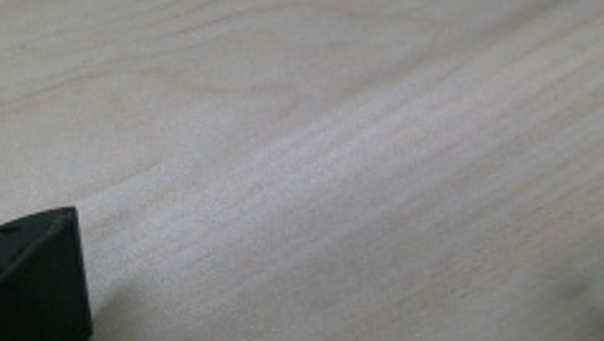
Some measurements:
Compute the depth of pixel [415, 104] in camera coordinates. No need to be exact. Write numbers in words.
five inches

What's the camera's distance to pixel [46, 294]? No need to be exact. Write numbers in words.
three inches

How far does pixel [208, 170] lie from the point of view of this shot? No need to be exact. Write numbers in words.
five inches

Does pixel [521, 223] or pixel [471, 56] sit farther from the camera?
pixel [471, 56]

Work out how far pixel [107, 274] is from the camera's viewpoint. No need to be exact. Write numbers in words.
four inches

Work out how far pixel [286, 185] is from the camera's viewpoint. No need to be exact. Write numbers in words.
four inches

